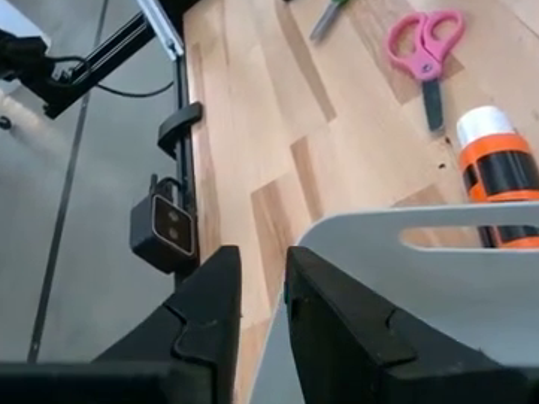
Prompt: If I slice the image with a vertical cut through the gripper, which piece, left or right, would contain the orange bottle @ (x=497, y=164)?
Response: right

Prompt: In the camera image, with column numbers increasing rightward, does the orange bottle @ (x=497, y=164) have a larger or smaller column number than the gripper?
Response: larger

